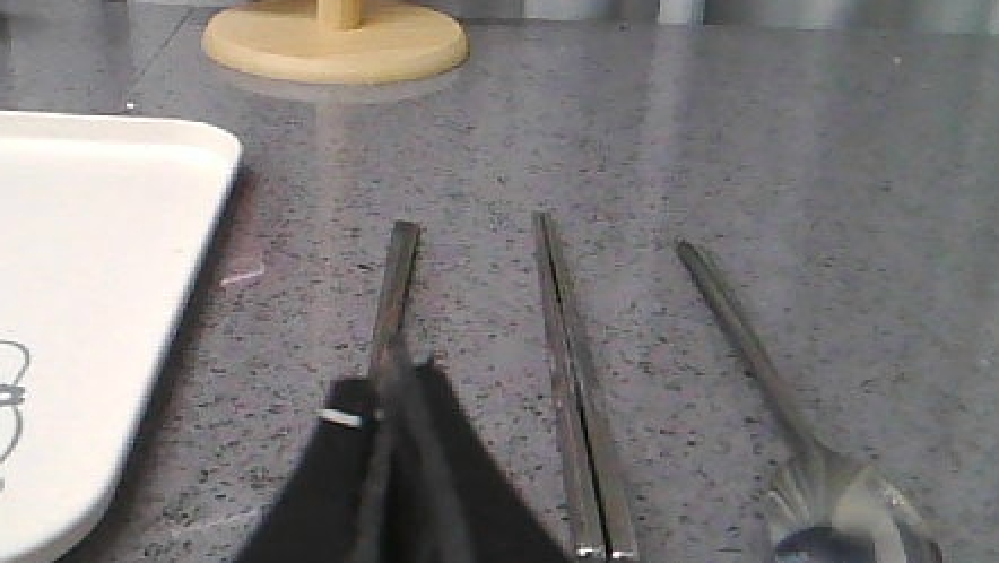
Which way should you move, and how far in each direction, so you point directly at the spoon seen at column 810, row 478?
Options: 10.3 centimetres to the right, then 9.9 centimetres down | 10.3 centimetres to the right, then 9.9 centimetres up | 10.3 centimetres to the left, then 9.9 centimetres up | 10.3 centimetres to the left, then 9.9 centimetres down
10.3 centimetres to the right, then 9.9 centimetres down

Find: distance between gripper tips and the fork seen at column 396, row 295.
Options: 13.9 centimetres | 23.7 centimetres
23.7 centimetres

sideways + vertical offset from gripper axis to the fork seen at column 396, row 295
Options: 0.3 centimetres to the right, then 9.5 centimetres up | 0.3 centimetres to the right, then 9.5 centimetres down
0.3 centimetres to the right, then 9.5 centimetres down

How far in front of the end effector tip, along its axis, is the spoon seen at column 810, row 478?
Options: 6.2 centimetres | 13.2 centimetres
13.2 centimetres

